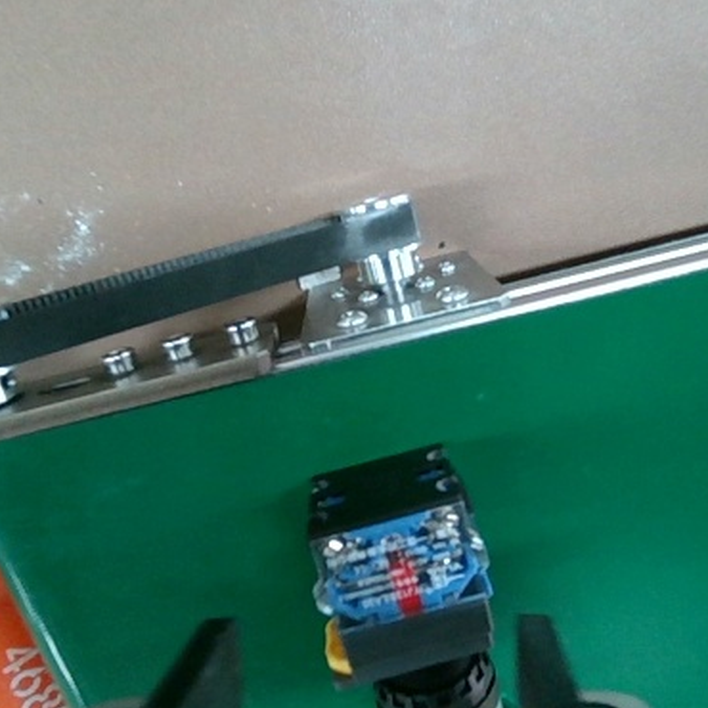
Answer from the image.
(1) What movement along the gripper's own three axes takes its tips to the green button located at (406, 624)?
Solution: 0.3 in right, 0.4 in up, 0.3 in back
